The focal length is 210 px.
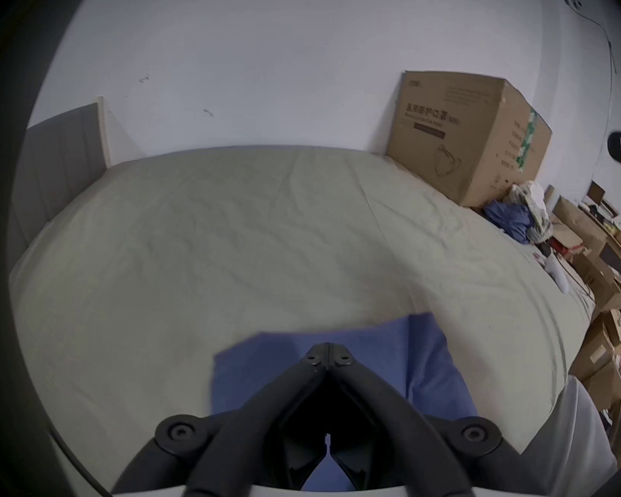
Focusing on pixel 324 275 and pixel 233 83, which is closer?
pixel 324 275

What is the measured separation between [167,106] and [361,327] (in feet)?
3.88

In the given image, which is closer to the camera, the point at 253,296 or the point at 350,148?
the point at 253,296

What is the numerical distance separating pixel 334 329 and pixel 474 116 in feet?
2.88

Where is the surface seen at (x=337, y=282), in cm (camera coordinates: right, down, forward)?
(3.6, 4.5, 27.7)

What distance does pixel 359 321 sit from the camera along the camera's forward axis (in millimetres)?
232

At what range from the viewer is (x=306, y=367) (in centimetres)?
8.2

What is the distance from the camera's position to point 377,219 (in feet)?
1.37

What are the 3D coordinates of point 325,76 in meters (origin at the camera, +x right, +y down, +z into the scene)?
(0.051, -0.784, 0.771)

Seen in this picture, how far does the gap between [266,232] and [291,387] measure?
295mm

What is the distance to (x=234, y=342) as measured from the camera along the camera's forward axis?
7.84 inches

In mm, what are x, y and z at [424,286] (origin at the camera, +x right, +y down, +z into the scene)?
(167, 56, 283)

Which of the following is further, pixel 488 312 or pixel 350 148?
pixel 350 148

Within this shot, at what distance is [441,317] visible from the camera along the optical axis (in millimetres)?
239

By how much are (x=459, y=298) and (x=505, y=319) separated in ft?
0.32

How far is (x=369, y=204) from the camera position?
466 mm

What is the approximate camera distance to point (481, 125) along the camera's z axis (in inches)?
20.16

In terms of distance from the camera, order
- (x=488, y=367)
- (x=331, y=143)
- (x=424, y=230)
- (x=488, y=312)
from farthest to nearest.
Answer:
(x=331, y=143), (x=424, y=230), (x=488, y=312), (x=488, y=367)

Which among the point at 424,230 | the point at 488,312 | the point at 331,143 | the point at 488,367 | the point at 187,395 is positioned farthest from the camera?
the point at 331,143

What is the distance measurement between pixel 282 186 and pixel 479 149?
0.70m

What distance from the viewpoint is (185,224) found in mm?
347

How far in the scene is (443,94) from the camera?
0.66 meters

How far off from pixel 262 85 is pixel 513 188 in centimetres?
113.0
